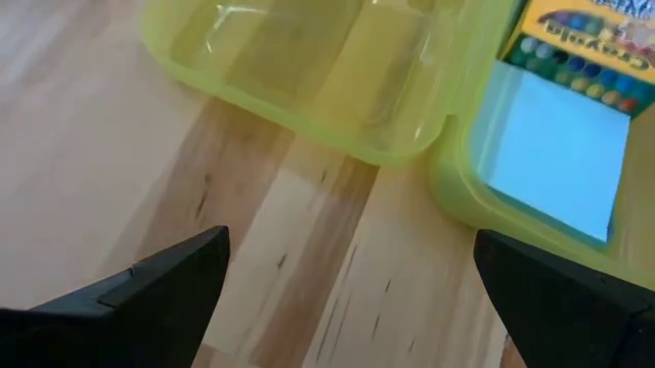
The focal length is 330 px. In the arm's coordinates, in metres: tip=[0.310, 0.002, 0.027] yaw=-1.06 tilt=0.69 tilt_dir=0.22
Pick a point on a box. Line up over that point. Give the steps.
Box: pixel (587, 41)
Where the gripper would land: (331, 257)
Error right in the picture ≈ 0.124 m
Error up in the picture ≈ 0.107 m
Picture right, in the arm's axes = (cos(yaw), sin(yaw)) = (cos(-1.06), sin(-1.06)) = (0.489, -0.872)
Picture up, in the arm's axes = (-sin(yaw), cos(yaw)) = (0.872, 0.489)
Move = error right × picture right + error up × picture up = 0.124 × (0.489, -0.872) + 0.107 × (0.872, 0.489) = (0.154, -0.056) m
New position = tip + move = (0.310, 0.002) + (0.154, -0.056) = (0.464, -0.054) m
Distance to move = √(0.154² + (-0.056)²) = 0.164 m
Lined up already (within 0.02 m)? 0.164 ≥ 0.02, so no
